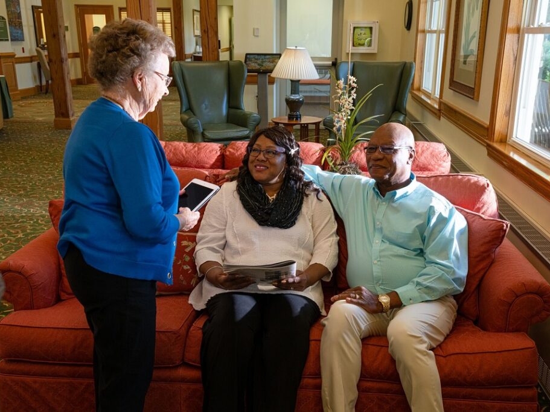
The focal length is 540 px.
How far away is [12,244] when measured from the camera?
3991 millimetres

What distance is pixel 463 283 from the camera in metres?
2.06

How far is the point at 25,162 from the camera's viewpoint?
21.3ft

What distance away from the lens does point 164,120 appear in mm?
9315

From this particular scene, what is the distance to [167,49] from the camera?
1.56 m

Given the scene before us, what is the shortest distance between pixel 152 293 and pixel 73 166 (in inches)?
17.2

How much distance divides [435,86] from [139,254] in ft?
16.7

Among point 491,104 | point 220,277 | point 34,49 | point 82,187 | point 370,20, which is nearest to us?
point 82,187

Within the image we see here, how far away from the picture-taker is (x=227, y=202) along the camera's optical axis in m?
2.28

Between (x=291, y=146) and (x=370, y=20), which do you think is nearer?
(x=291, y=146)

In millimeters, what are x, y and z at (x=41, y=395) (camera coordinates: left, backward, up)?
(910, -2114, -740)

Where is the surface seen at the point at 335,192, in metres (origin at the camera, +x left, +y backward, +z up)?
(-0.26, -2.35, 0.06)

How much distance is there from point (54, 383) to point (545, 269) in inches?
81.3

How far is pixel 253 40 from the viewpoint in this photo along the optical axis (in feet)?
25.1

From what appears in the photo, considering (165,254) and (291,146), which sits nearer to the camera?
(165,254)

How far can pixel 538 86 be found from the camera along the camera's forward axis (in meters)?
3.05

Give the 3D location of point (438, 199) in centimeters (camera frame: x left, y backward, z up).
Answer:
(-65, -215, 3)

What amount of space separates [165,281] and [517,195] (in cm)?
216

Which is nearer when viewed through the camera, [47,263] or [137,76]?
[137,76]

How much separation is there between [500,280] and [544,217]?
0.76 meters

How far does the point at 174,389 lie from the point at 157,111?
13.1 ft

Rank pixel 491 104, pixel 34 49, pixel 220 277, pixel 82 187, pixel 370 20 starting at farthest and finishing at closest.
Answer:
1. pixel 34 49
2. pixel 370 20
3. pixel 491 104
4. pixel 220 277
5. pixel 82 187

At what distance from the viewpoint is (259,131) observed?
7.65ft
